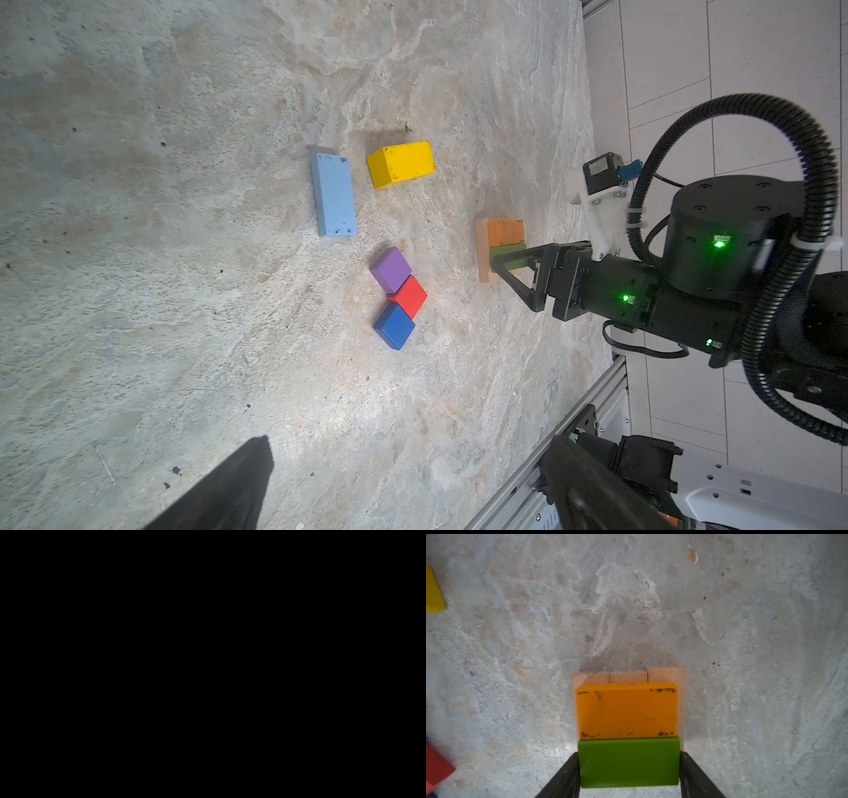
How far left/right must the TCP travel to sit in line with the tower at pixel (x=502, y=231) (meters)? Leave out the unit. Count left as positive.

-0.121

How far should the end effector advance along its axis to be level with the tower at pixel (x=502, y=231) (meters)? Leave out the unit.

0.292

